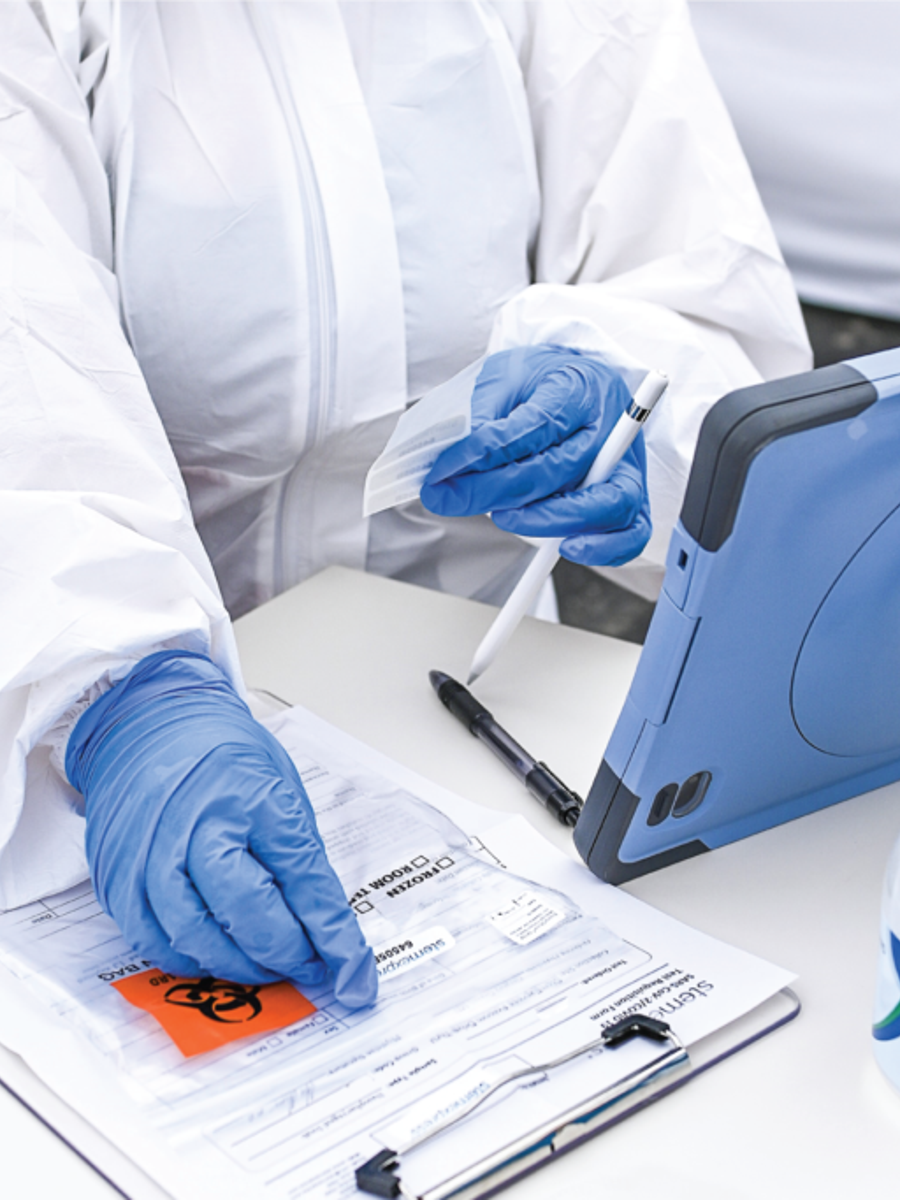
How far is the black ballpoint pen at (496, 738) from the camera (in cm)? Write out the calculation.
Edges: (431, 671), (578, 818)
Physical span parallel to the image plane ≈ 11.4 cm
Span in the image = √((578 − 431)² + (818 − 671)²) = 208 px
Focal length ≈ 1390 px
Distance = focal length × physical span ÷ span in the image = 1390 × 11.4 ÷ 208 = 76.2 cm
